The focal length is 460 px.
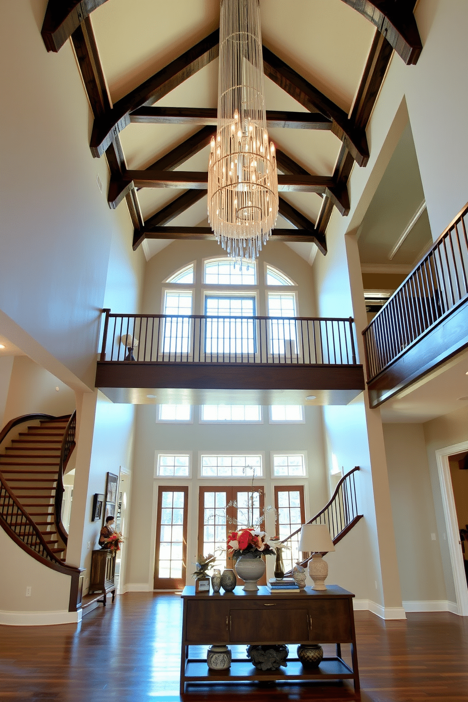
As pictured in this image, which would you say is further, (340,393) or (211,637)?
(340,393)

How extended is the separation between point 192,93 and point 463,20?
504cm

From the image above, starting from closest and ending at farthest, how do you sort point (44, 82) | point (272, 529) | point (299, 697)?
point (299, 697)
point (44, 82)
point (272, 529)

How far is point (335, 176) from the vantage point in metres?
8.45

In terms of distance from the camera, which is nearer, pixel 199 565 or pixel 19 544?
pixel 199 565

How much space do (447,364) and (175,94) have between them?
6.48 metres

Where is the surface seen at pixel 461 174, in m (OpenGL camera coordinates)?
(2.26, 1.75, -4.62)

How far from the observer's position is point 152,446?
10352mm

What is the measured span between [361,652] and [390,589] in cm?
200

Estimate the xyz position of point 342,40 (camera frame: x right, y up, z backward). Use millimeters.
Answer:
(1529, 4381, -6562)

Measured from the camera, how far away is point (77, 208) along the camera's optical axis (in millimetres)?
6188

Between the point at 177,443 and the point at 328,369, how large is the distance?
4409 millimetres

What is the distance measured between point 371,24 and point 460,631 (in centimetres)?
786

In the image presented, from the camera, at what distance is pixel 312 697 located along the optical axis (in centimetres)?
345

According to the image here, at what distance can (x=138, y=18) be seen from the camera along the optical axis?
6352 millimetres

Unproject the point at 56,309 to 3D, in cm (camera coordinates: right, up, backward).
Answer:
(-208, 49, -546)

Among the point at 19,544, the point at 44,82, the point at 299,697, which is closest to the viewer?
the point at 299,697

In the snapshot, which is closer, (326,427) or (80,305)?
(80,305)

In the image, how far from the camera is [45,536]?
6.91 meters

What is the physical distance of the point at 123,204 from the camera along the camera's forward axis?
889cm

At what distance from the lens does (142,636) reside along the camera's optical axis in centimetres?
535

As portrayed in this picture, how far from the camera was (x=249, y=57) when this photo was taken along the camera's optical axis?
6.10m

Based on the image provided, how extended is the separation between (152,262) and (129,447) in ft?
15.3
